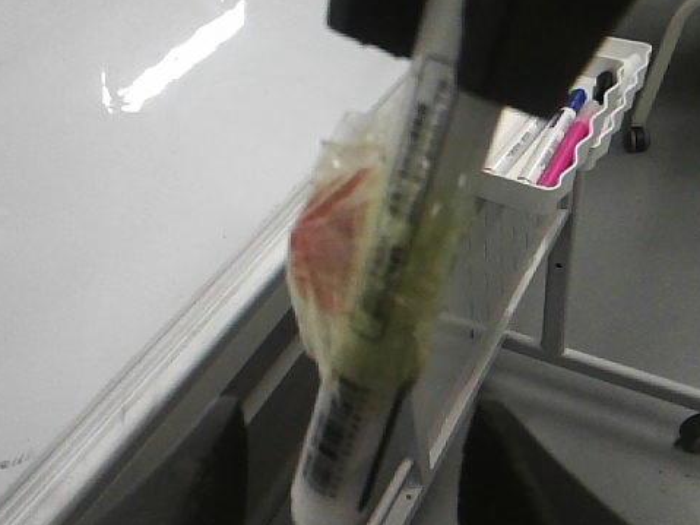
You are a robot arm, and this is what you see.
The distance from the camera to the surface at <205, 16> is 30.2 centimeters.
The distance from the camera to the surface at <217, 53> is 30.3 centimeters.
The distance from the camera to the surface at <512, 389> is 132.5 centimeters.
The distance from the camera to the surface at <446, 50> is 9.0 centimeters.
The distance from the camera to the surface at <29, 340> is 23.5 centimeters.
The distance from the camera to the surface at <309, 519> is 12.6 centimeters.
